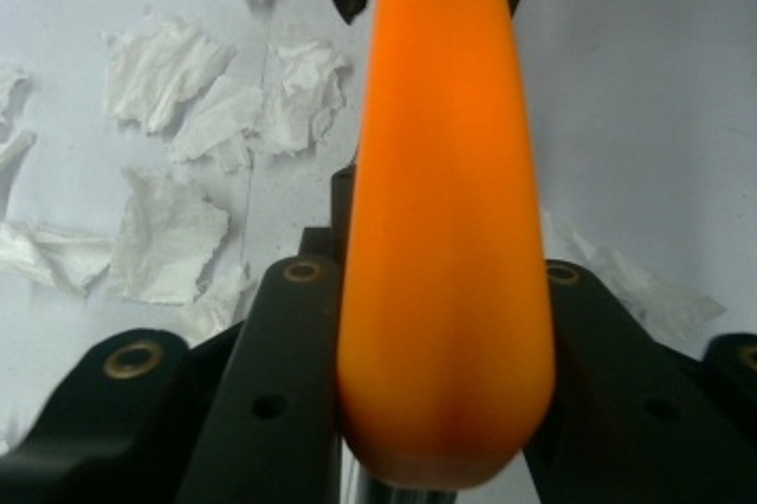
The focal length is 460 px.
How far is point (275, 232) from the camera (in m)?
0.189
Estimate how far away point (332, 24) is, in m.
0.200
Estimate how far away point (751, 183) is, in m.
0.170
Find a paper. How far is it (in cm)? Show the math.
Position in the image: (173, 232)
Edges: (158, 303), (179, 184)
Span in the image = √((179 − 158)² + (303 − 184)²) = 121 px
Physical span ≈ 5.0 cm
Depth = focal length × physical span ÷ span in the image = 460 × 5.0 ÷ 121 = 19.0 cm
